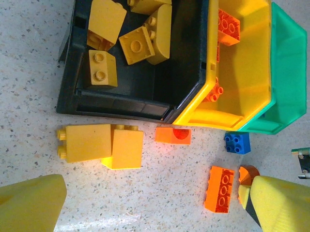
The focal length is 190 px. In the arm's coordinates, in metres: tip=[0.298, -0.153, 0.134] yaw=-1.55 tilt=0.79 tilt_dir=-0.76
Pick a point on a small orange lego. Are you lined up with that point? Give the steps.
Small orange lego: pixel (173, 135)
Spot straight below the gripper: (98, 158)
Error right in the picture ≈ 0.084 m
Error up in the picture ≈ 0.020 m
Picture right, in the arm's axes = (cos(yaw), sin(yaw)) = (cos(-1.55), sin(-1.55)) = (0.021, -1.000)
Picture up, in the arm's axes = (-sin(yaw), cos(yaw)) = (1.000, 0.021)
Move = error right × picture right + error up × picture up = 0.084 × (0.021, -1.000) + 0.020 × (1.000, 0.021) = (0.022, -0.084) m
Target = tip + move = (0.298, -0.153) + (0.022, -0.084) = (0.320, -0.237) m
Length of the move = √(0.022² + (-0.084)²) = 0.087 m
Lined up (within 0.02 m)? 0.087 ≥ 0.02, so no
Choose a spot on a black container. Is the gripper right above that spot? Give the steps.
Black container: pixel (121, 104)
Spot straight below the gripper: (98, 158)
Error right in the picture ≈ 0.016 m
Error up in the picture ≈ 0.050 m
Picture right, in the arm's axes = (cos(yaw), sin(yaw)) = (cos(-1.55), sin(-1.55)) = (0.021, -1.000)
Picture up, in the arm's axes = (-sin(yaw), cos(yaw)) = (1.000, 0.021)
Move = error right × picture right + error up × picture up = 0.016 × (0.021, -1.000) + 0.050 × (1.000, 0.021) = (0.050, -0.015) m
Target = tip + move = (0.298, -0.153) + (0.050, -0.015) = (0.348, -0.168) m
Length of the move = √(0.050² + (-0.015)²) = 0.052 m
Lined up (within 0.02 m)? 0.052 ≥ 0.02, so no
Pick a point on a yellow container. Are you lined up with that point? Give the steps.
Yellow container: pixel (242, 82)
Spot straight below the gripper: (98, 158)
Error right in the picture ≈ 0.198 m
Error up in the picture ≈ 0.093 m
Picture right, in the arm's axes = (cos(yaw), sin(yaw)) = (cos(-1.55), sin(-1.55)) = (0.021, -1.000)
Picture up, in the arm's axes = (-sin(yaw), cos(yaw)) = (1.000, 0.021)
Move = error right × picture right + error up × picture up = 0.198 × (0.021, -1.000) + 0.093 × (1.000, 0.021) = (0.097, -0.196) m
Target = tip + move = (0.298, -0.153) + (0.097, -0.196) = (0.395, -0.349) m
Length of the move = √(0.097² + (-0.196)²) = 0.219 m
Lined up (within 0.02 m)? 0.219 ≥ 0.02, so no
